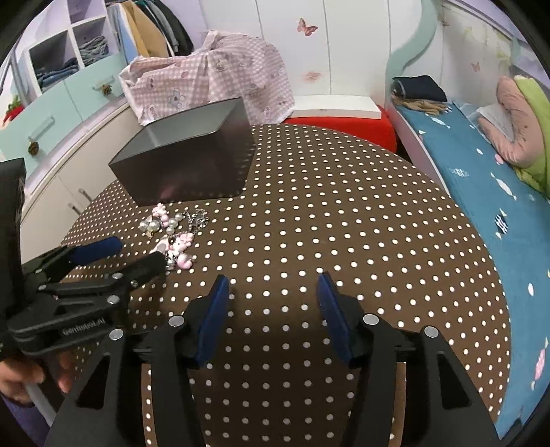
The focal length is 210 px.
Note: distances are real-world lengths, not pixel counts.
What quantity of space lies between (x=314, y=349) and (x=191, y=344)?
0.074 m

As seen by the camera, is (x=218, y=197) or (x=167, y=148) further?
(x=218, y=197)

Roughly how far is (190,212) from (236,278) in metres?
0.091

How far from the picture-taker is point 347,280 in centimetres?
13.1

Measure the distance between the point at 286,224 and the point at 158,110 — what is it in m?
0.883

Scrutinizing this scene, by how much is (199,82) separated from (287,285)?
0.760 meters

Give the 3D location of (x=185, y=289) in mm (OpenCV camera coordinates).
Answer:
(-65, 45, 147)

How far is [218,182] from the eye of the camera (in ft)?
0.610

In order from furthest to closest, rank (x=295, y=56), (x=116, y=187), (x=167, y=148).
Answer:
(x=295, y=56)
(x=116, y=187)
(x=167, y=148)

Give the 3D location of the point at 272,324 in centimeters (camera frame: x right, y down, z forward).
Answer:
(0.1, 5.9, 12.2)

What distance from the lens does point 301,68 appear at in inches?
42.69

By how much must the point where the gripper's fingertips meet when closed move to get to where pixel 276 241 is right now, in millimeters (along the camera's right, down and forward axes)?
(3, -27, 31)

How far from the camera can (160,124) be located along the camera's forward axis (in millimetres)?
213

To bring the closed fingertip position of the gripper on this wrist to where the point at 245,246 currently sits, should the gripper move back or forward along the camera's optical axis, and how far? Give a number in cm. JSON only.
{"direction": "forward", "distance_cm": 3.3}

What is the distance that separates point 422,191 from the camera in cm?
16.3

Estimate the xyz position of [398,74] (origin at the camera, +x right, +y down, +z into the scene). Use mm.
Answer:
(818, -991, 904)

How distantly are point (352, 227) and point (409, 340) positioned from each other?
0.341 feet

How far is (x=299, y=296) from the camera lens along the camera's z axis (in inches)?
5.13

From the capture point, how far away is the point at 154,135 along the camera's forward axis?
0.185 meters

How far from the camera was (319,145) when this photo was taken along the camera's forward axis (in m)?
0.231

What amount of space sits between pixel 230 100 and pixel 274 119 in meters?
0.942

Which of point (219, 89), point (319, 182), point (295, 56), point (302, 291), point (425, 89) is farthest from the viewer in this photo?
point (295, 56)

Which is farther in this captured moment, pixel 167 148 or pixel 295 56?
pixel 295 56

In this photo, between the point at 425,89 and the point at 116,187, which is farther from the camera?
the point at 425,89

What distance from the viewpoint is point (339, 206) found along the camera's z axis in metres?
0.170

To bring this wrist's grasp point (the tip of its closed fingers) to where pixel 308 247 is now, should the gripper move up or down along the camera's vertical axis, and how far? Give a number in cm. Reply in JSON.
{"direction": "up", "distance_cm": 2.4}

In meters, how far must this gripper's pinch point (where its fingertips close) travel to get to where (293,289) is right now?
0.014
